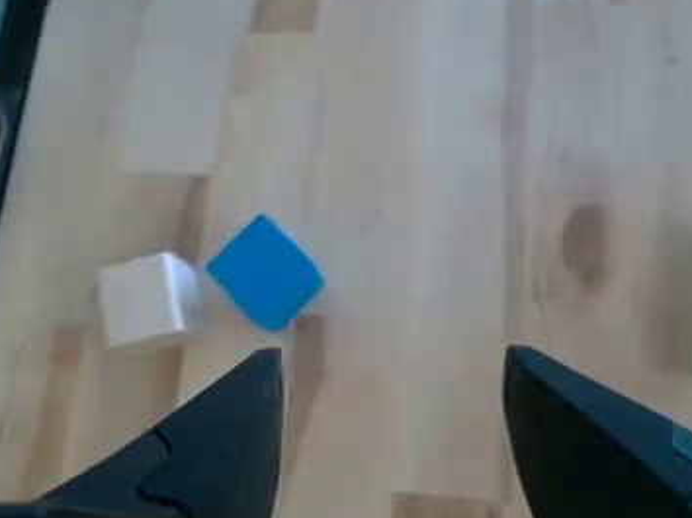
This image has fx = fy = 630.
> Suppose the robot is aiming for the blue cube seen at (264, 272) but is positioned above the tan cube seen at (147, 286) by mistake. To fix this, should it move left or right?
Right
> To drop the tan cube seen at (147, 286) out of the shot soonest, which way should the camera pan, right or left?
Right
